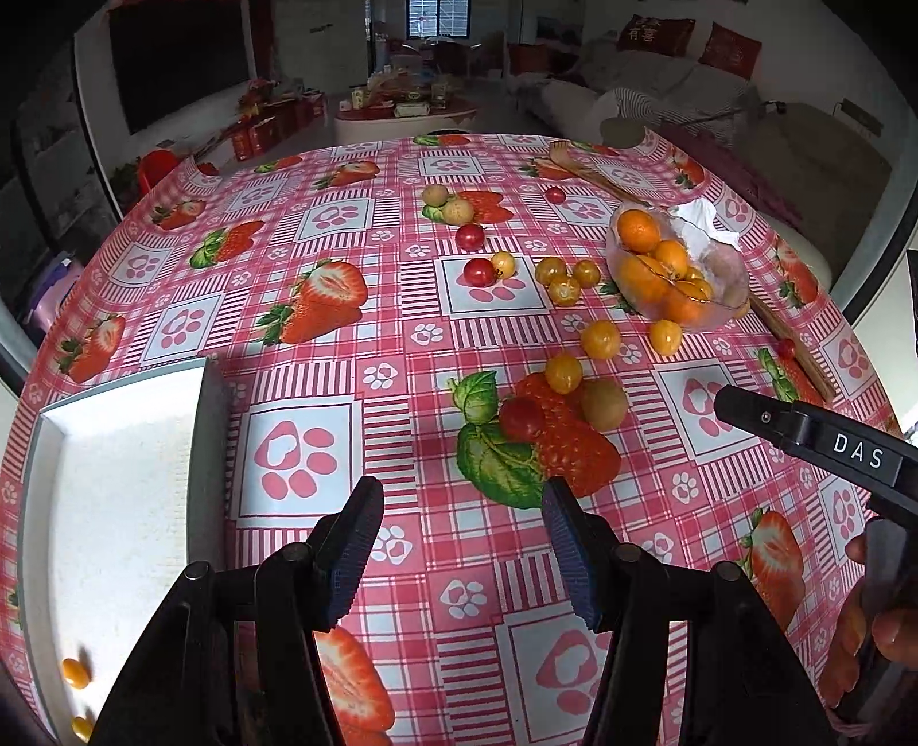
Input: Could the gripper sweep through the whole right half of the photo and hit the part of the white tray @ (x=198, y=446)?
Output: No
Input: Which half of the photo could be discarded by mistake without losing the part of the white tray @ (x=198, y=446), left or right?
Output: Right
